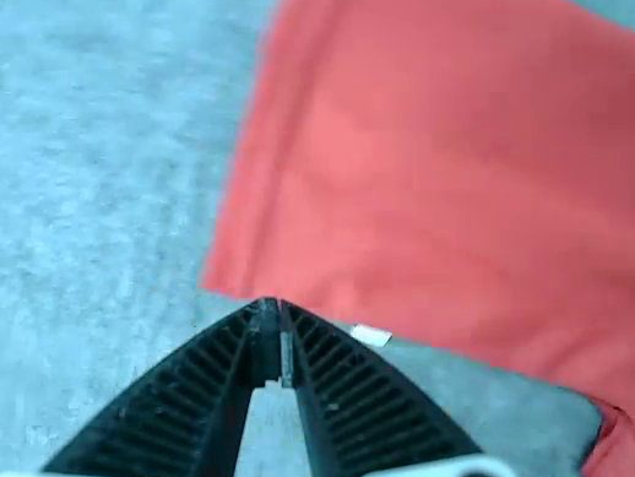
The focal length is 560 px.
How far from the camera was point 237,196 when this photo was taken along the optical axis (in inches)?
8.53

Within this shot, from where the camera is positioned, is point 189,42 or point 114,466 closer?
point 114,466

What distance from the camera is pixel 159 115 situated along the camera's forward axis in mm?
206

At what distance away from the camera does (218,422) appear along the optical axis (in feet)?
0.305

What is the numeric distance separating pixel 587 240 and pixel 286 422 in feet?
0.481

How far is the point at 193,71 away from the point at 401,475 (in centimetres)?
16.6

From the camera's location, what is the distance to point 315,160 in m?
0.214

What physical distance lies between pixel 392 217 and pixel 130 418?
5.93 inches

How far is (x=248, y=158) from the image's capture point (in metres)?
0.213

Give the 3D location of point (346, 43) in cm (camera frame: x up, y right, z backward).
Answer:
(7.1, 1.1, -20.2)

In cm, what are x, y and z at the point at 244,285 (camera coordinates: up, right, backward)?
(-1.9, -3.0, -22.7)

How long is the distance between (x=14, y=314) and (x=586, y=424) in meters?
0.251

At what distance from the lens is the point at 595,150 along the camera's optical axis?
21.7cm

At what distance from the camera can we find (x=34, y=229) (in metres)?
0.217

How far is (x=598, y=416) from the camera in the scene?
253 mm

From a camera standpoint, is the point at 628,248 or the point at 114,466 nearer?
the point at 114,466
